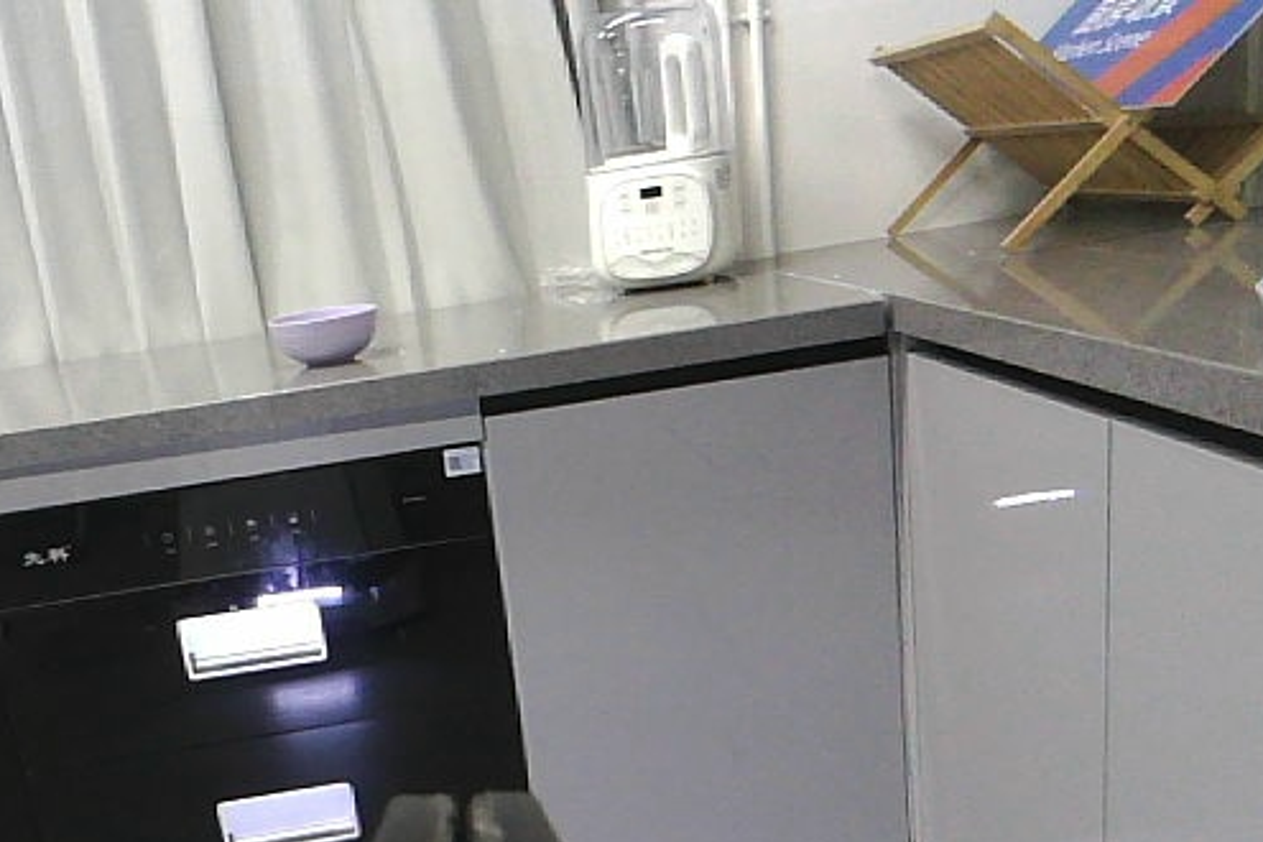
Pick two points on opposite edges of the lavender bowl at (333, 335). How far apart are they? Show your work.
Physical span ≈ 11.5 cm
Endpoints: (275, 342), (374, 331)
Span in the image = √((374 − 275)² + (342 − 331)²) = 100 px
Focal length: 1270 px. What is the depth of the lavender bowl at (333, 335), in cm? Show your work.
Depth = focal length × physical span ÷ span in the image = 1270 × 11.5 ÷ 100 = 146.1 cm
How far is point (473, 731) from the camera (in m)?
1.514
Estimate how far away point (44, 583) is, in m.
1.420
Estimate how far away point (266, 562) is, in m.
1.431
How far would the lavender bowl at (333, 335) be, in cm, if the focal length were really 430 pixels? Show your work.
Depth = focal length × physical span ÷ span in the image = 430 × 11.5 ÷ 100 = 49.5 cm
